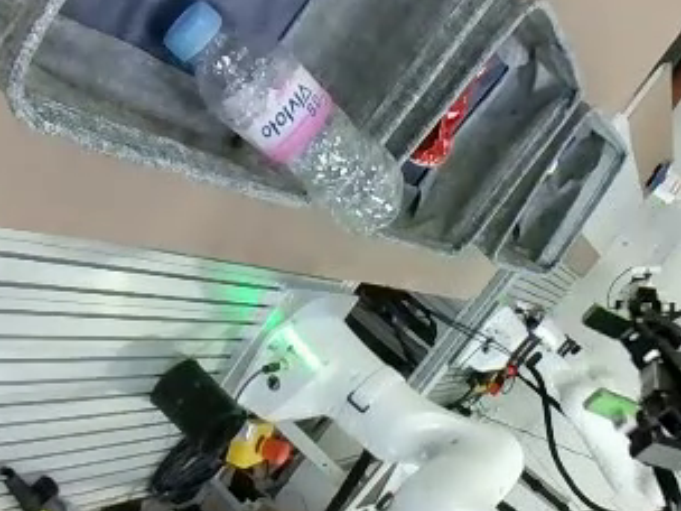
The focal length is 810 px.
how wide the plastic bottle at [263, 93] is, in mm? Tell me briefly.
About 49 millimeters.
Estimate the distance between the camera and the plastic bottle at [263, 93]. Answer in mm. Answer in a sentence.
I'd say 418 millimeters.
